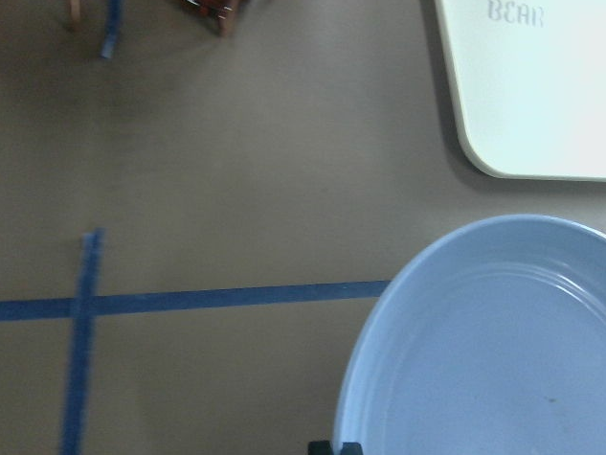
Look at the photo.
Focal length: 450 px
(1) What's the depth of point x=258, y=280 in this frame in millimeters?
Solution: 228
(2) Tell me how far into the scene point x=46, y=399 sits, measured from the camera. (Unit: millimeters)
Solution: 192
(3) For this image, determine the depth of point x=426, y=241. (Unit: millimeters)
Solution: 264
